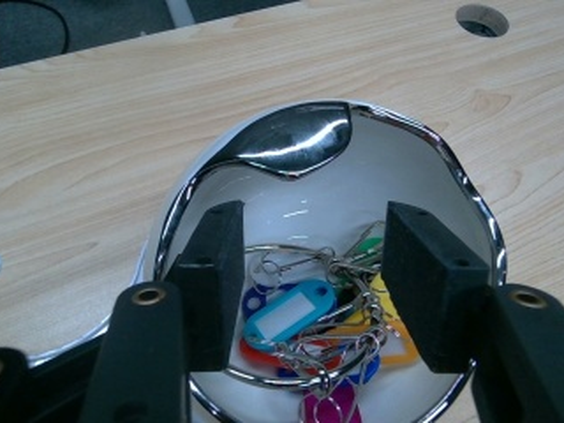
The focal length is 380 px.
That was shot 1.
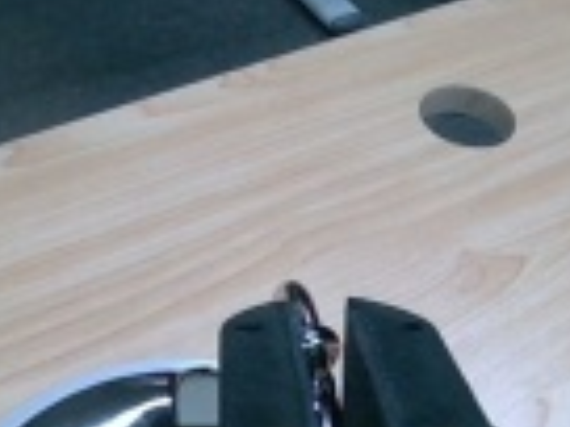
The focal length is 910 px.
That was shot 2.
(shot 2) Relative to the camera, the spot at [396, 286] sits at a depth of 39.1 cm.
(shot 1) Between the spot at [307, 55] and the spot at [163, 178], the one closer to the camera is the spot at [163, 178].
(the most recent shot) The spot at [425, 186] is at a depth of 43.8 cm.
